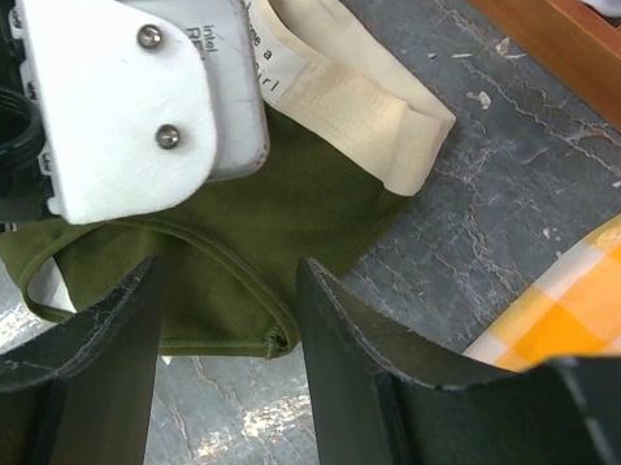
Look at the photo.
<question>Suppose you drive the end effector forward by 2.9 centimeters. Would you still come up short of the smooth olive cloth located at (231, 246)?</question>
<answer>Yep.</answer>
